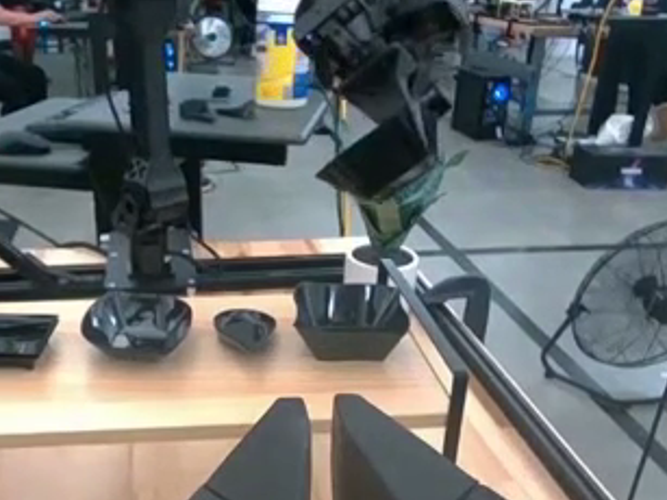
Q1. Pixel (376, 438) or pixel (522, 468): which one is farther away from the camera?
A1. pixel (522, 468)

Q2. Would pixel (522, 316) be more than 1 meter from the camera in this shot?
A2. yes

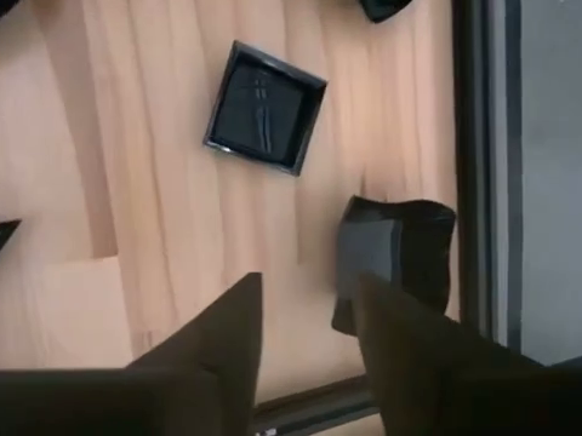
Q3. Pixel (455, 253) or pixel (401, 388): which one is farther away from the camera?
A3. pixel (455, 253)

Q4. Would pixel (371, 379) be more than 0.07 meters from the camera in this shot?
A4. yes

